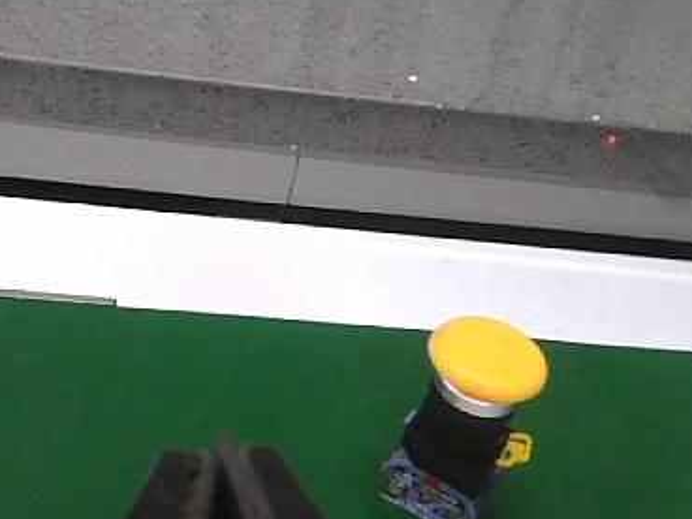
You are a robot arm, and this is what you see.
Can you tell how far the yellow button seen at 491,361 is from the camera, in mm? No need to be exact. Format: JSON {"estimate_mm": 303}
Width across the yellow button seen at 491,361, please. Answer in mm. No need to be exact. Format: JSON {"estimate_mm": 38}
